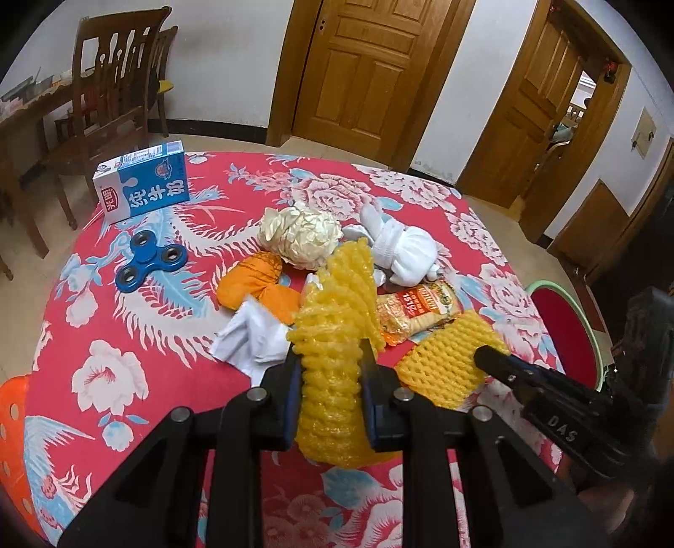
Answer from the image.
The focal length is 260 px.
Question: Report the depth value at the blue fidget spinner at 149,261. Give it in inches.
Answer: 7.2 in

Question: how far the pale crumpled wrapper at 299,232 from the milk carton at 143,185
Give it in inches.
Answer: 7.4 in

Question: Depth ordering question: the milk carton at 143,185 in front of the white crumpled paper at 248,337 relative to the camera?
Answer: no

